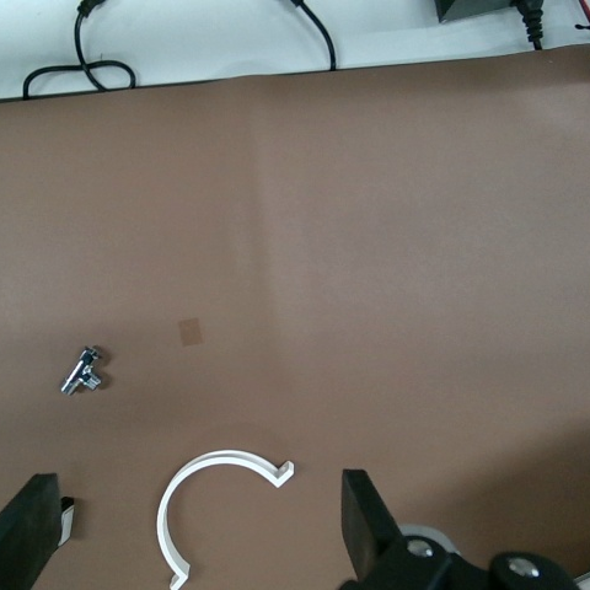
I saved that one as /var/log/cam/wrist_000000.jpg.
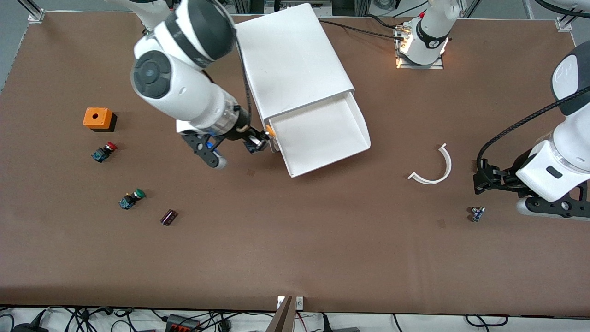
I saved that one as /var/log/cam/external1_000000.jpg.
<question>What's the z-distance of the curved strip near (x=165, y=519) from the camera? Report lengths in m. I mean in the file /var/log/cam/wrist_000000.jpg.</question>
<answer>0.546 meters</answer>
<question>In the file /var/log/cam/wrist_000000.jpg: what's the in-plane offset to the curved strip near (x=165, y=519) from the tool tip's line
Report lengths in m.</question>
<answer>left by 0.069 meters and down by 0.223 meters</answer>
